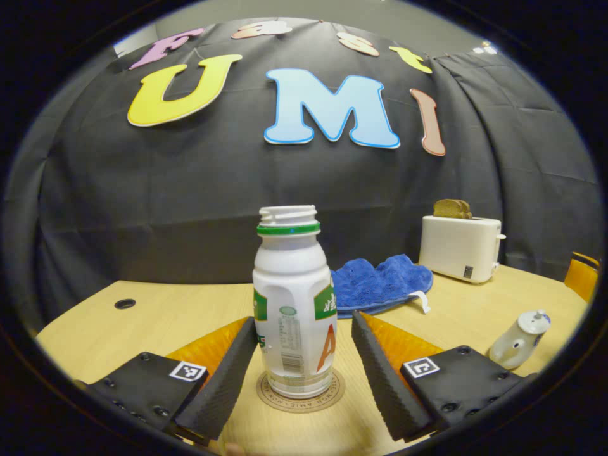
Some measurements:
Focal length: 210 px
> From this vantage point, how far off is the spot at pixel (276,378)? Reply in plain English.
The depth is 4.5 in.
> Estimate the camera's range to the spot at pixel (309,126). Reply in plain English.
Looks like 18.2 in.
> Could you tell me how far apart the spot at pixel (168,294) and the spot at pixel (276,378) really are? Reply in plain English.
Close to 16.1 in.
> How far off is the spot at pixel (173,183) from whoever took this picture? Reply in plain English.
The depth is 16.4 in.
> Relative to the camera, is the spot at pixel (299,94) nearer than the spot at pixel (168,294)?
No.
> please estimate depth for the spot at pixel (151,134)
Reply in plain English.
Depth: 15.2 in.
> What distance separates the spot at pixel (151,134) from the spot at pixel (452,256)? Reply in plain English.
Roughly 35.4 in in a straight line.
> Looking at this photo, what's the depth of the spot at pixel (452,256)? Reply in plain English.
16.4 in or so.
